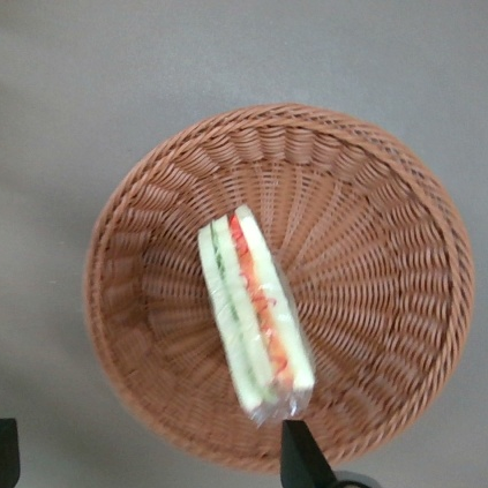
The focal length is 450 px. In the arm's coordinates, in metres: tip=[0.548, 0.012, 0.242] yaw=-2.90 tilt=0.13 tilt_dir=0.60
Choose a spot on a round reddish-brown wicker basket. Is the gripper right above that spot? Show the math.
Round reddish-brown wicker basket: at (391, 231)
Going straight down, the gripper lands at: (202, 288)
Gap right in the image ≈ 0.152 m
Gap up in the image ≈ 0.050 m
Image right, in the arm's axes = (cos(yaw), sin(yaw)) = (cos(-2.90), sin(-2.90)) = (-0.971, -0.239)
Image up, in the arm's axes = (-sin(yaw), cos(yaw)) = (0.239, -0.971)
Move = gap right · image right + gap up · image up = 0.152 · (-0.971, -0.239) + 0.050 · (0.239, -0.971) = (-0.136, -0.085) m
Target = tip + move = (0.548, 0.012) + (-0.136, -0.085) = (0.412, -0.073) m
Length of the move = √((-0.136)² + (-0.085)²) = 0.160 m
Lined up (within 0.02 m)? 0.160 ≥ 0.02, so no
